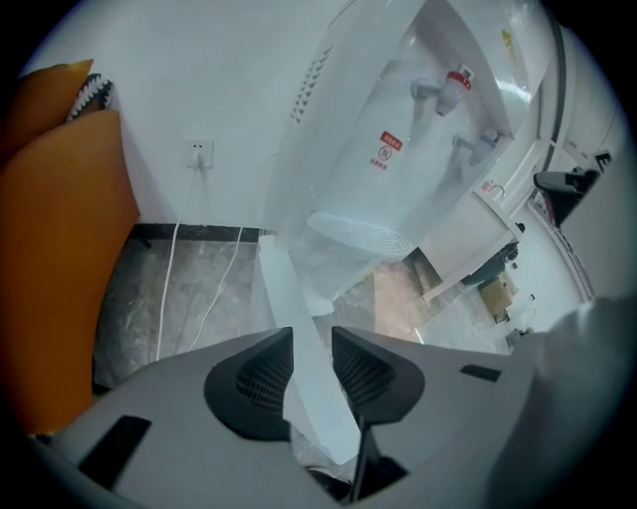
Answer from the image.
Query: Estimate how far from the lens the red-printed sticker located at (389, 150) is.
Result: about 6.6 inches
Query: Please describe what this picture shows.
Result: A gripper with black-tipped jaws holds a long white strip in front of a white water dispenser, with orange furniture and a pale wall to the left.
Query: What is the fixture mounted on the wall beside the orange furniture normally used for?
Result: Supplying electrical power
Query: What's the distance from my viewpoint to the surface at (426, 323)?
Result: about 32.6 inches
Query: Judge whether the surface at (340, 182) lies more than 4 inches away from the camera. Yes or no?
Result: yes
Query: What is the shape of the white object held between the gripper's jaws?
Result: Long, flat and narrow
